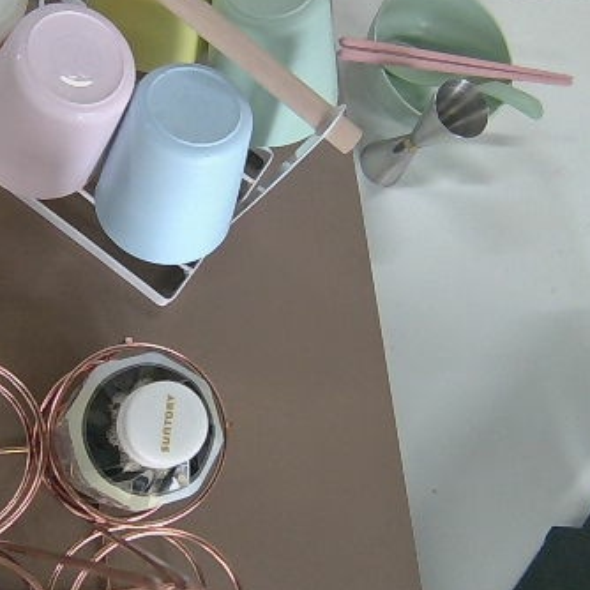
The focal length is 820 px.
Relative to the camera, the bottle cap at column 161, row 419 sits at a depth of 361 mm.
To grasp the bottle cap at column 161, row 419, the gripper must open about 40 mm.
